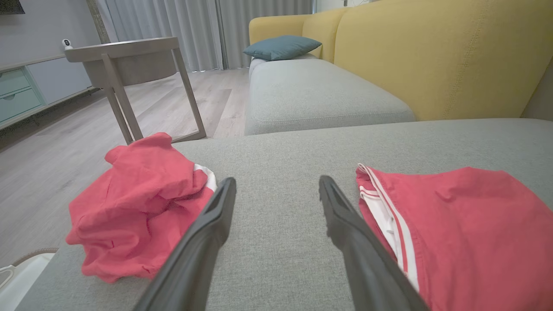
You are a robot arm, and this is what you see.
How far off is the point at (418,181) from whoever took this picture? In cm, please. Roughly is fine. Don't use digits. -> twenty-six centimetres
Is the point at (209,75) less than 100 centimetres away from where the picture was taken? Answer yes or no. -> no
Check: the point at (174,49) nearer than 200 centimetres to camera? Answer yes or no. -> yes
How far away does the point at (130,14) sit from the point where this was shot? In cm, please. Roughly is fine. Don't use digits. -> three hundred one centimetres
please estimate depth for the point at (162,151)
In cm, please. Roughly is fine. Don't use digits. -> twenty-nine centimetres
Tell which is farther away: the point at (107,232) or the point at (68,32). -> the point at (68,32)
